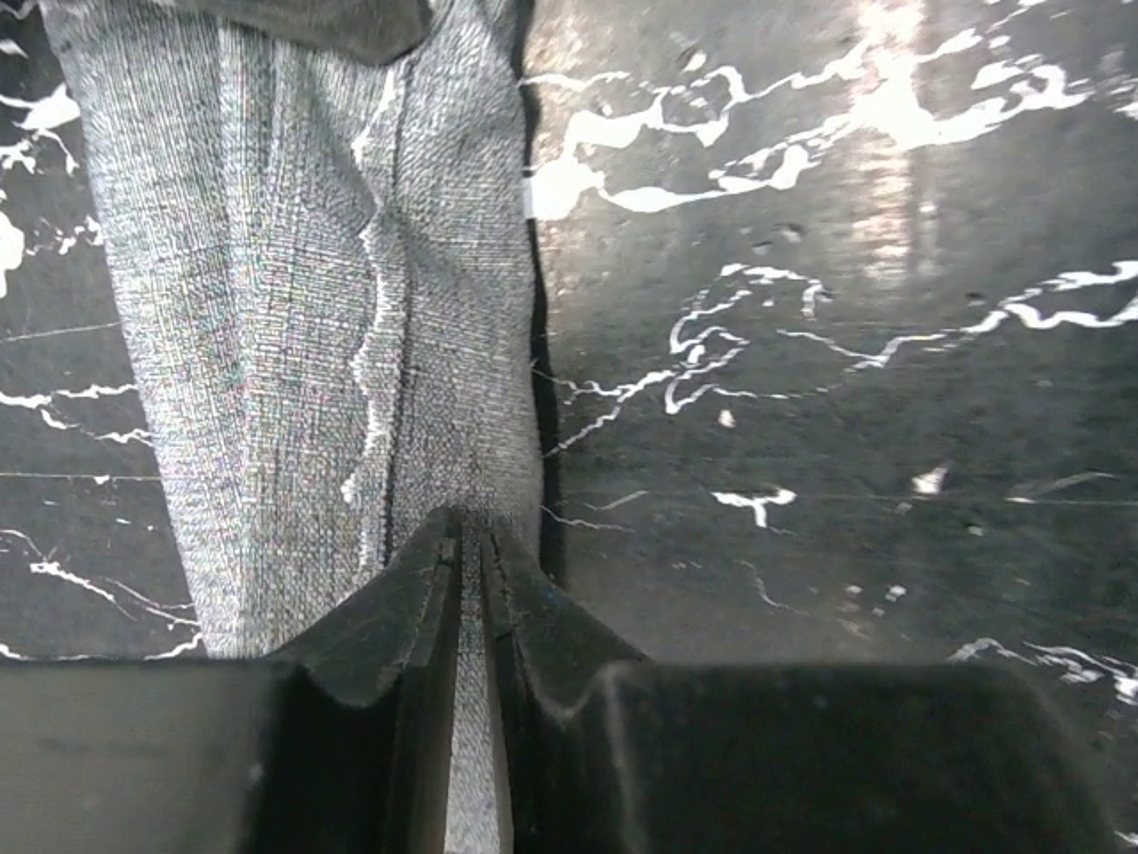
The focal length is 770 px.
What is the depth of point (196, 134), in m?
0.150
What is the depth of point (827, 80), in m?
0.144
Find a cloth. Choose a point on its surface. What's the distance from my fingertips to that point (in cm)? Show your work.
Where the fingertips would meet: at (468, 526), depth ~ 14.9 cm
Cloth: at (308, 173), depth ~ 14.4 cm
Forward = object depth - fingertip depth = 14.4 - 14.9 = -0.5 cm
Right of the fingertips ~ -3.0 cm
Down from the fingertips ~ -6.7 cm
Total distance = sqrt(forward**2 + right**2 + down**2) = sqrt((-0.5)**2 + (-3.0)**2 + (-6.7)**2) = 7.4 cm
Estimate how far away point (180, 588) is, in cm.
20.8
